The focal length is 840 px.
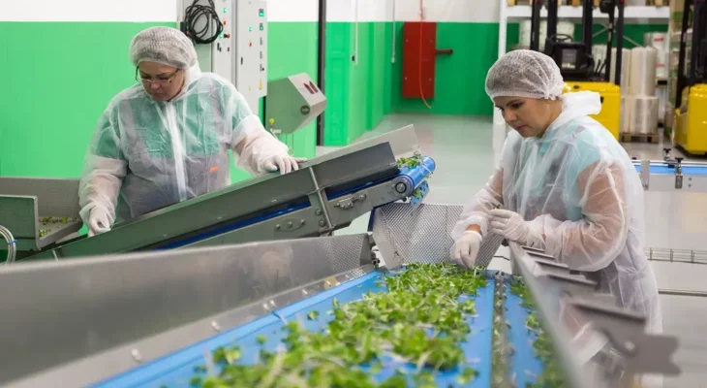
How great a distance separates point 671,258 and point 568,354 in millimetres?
3353

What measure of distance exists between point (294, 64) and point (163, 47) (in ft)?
14.6

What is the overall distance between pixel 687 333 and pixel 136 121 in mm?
2833

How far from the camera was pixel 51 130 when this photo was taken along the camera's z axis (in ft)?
12.3

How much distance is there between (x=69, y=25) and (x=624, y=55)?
25.6 feet

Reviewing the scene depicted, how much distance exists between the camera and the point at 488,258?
2.82 metres

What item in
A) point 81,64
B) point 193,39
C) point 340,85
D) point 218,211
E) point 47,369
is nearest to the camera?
point 47,369

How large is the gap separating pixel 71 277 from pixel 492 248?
1.50m

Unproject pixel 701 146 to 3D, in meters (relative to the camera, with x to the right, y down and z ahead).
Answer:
(3.57, -0.48, 8.62)

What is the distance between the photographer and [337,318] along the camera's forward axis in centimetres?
202

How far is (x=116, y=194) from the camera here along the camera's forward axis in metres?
3.26

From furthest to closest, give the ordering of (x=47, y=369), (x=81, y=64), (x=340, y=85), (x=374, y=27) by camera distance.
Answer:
(x=374, y=27) > (x=340, y=85) > (x=81, y=64) > (x=47, y=369)

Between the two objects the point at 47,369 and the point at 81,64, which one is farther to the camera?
the point at 81,64

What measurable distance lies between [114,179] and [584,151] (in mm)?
1797

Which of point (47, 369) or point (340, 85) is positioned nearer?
point (47, 369)

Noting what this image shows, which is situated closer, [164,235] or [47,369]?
[47,369]

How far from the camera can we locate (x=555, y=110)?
2586 mm

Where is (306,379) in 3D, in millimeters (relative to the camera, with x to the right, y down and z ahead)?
(-83, 329, 1492)

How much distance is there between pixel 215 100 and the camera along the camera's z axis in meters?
3.40

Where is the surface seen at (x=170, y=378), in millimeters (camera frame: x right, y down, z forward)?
(-360, 364, 1657)

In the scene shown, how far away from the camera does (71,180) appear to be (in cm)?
333

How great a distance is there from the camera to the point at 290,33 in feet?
23.9

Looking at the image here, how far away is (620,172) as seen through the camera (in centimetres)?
239
